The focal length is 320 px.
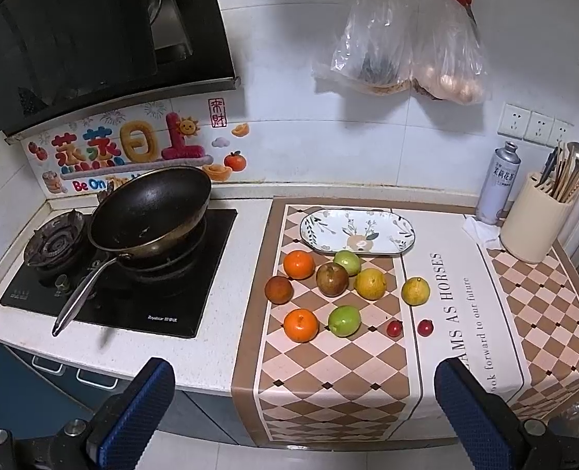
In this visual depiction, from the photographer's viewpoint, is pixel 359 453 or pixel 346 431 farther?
pixel 359 453

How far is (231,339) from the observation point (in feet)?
1.837

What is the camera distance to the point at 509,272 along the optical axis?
0.637 meters

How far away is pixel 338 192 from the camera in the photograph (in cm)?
86.7

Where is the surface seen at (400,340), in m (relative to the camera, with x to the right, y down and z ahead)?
(0.206, 0.194, 0.535)

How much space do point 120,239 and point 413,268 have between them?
0.693 m

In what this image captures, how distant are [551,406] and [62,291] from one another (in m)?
1.300

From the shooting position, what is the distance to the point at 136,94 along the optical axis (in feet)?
2.043

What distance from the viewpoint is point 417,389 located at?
0.459 m

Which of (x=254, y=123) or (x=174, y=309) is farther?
(x=254, y=123)

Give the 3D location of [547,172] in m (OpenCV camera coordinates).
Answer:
(0.633, -0.177, 0.582)

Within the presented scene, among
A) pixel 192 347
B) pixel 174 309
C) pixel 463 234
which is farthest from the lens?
pixel 463 234

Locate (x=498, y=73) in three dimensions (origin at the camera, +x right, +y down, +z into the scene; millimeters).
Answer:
(497, -412, 572)

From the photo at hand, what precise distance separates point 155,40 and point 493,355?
94.5 centimetres

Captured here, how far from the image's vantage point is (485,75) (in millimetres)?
513

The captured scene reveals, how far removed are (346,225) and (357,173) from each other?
0.162 meters

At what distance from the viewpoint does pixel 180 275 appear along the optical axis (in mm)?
681

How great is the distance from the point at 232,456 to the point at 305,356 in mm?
839

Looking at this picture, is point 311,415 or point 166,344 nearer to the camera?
point 311,415

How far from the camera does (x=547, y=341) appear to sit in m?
0.485

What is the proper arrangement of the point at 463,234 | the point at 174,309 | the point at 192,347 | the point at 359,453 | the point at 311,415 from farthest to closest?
the point at 359,453
the point at 463,234
the point at 174,309
the point at 192,347
the point at 311,415

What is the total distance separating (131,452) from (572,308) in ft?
2.925

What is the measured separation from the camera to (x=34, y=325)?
58.6 centimetres
